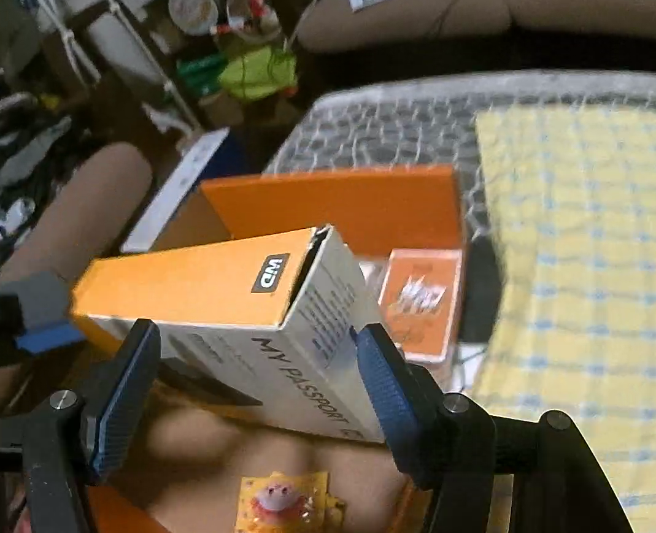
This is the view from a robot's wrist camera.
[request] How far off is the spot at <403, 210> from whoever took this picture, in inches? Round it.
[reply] That's 11 in.
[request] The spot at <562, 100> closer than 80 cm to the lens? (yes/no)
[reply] yes
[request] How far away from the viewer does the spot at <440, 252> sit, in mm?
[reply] The depth is 282 mm.
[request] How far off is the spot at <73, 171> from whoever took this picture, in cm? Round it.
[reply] It's 73 cm away.
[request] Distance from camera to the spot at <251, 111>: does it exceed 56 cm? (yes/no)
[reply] yes
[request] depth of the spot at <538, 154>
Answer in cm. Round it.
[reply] Somewhere near 32 cm.
